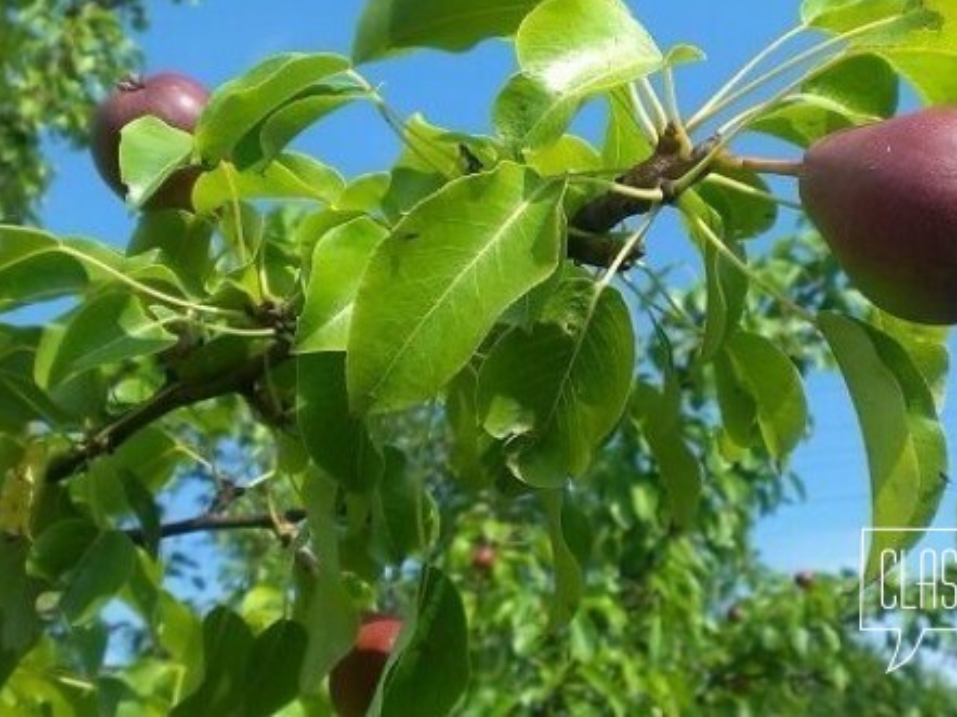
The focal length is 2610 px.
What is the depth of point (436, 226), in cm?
65.4
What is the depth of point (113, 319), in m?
0.755
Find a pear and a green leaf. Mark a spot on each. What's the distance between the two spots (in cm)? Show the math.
Pear: pixel (932, 211), depth ≈ 64.3 cm
Green leaf: pixel (890, 432), depth ≈ 69.1 cm
Offset in the image plane ≈ 5.8 cm
Depth offset = 69.1 - 64.3 = 4.8 cm
Distance = sqrt(offset in the image plane^2 + depth offset^2) = sqrt(5.8^2 + 4.8^2) = 7.5 cm
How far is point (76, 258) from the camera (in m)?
0.755
